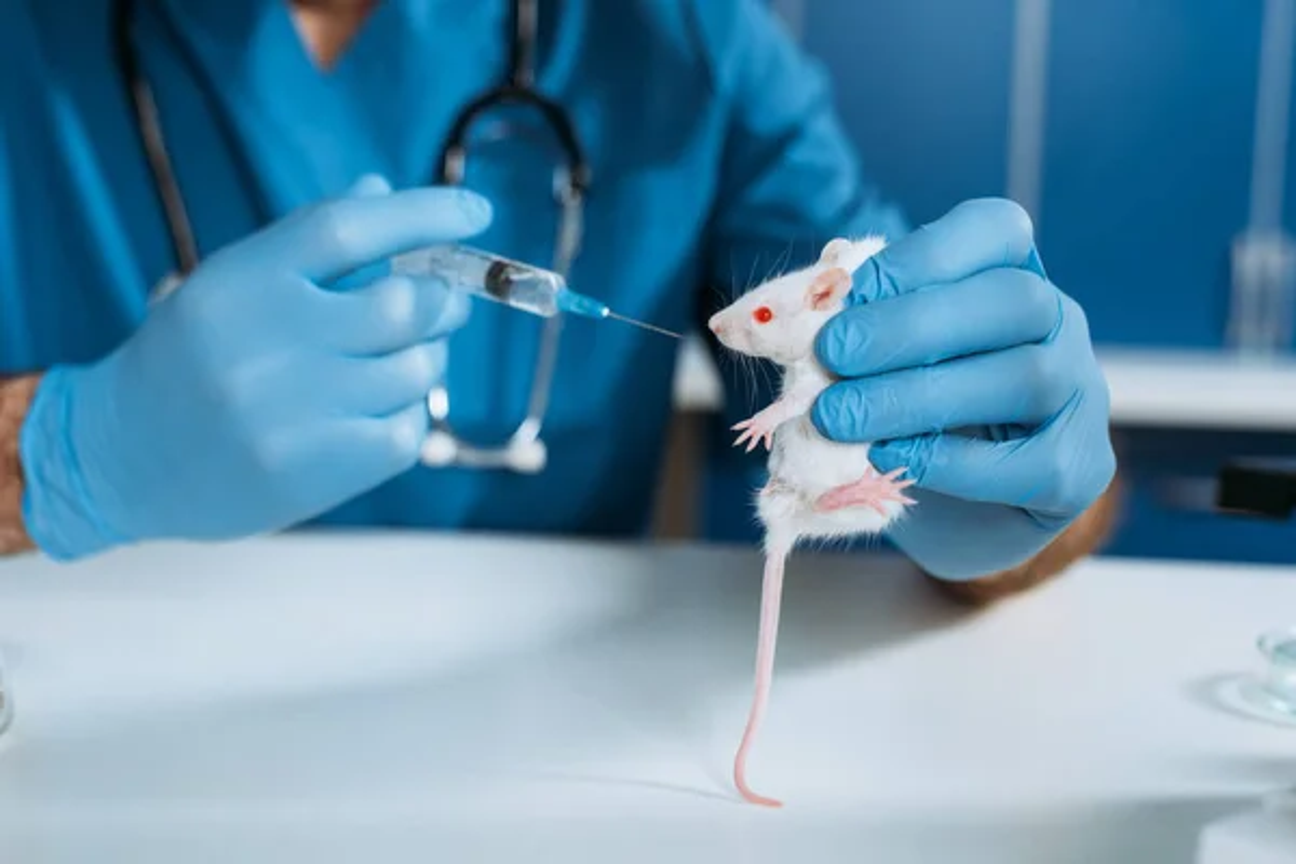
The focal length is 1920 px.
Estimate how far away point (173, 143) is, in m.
0.723
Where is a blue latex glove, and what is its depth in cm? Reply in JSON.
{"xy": [253, 385], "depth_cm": 55.3}
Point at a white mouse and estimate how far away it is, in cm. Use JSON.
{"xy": [795, 443], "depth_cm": 45.6}
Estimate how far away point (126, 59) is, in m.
0.702
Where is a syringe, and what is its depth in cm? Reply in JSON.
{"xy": [506, 281], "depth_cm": 54.0}
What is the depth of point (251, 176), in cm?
72.4
